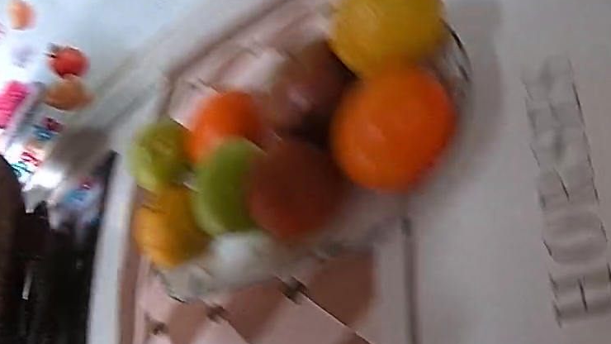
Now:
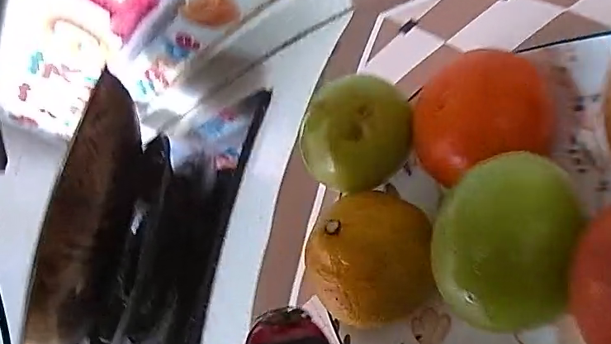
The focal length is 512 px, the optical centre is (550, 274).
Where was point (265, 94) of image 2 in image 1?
[111, 155]
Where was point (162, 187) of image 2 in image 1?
[46, 243]
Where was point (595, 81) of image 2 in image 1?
hidden
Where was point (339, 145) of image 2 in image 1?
[150, 162]
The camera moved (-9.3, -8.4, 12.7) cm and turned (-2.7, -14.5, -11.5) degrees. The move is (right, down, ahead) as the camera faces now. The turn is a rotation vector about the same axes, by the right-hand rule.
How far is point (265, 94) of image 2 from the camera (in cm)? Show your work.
Match in image 1: (111, 155)
Lens distortion: too large to triangulate
Estimated depth: about 39.6 cm
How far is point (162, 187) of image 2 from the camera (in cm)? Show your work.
Match in image 1: (46, 243)
Lens distortion: too large to triangulate
Estimated depth: about 34.8 cm
